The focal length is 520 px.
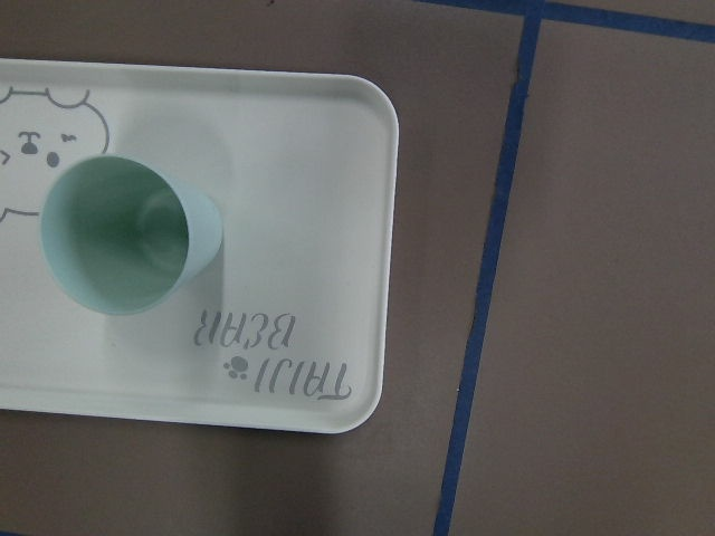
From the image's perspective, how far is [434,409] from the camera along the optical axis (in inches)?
13.37

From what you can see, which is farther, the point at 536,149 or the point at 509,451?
the point at 509,451

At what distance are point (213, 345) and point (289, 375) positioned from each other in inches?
2.11

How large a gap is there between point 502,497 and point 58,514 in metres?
0.305

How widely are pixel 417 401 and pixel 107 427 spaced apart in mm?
209

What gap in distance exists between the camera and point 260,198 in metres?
0.327

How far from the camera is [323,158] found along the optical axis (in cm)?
32.2

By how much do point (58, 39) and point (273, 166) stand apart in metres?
0.155

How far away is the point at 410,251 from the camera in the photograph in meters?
0.328

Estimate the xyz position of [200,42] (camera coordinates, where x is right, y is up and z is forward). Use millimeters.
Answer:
(-98, 138, 319)

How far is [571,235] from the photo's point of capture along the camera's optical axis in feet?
1.064

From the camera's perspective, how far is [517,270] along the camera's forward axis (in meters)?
0.328

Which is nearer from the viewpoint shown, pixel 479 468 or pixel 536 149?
pixel 536 149

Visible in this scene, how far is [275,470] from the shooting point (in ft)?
1.142

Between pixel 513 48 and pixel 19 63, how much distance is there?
0.305 metres

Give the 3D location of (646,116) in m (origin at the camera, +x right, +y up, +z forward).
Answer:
(0.175, 0.091, 0.315)

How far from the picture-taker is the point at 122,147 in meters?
0.326

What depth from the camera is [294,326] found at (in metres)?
0.336

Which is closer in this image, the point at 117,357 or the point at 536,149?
the point at 536,149

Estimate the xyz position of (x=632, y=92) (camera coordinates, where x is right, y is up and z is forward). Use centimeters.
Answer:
(16.7, 10.6, 31.3)

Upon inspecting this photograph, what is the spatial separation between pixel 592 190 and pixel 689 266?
3.10 inches
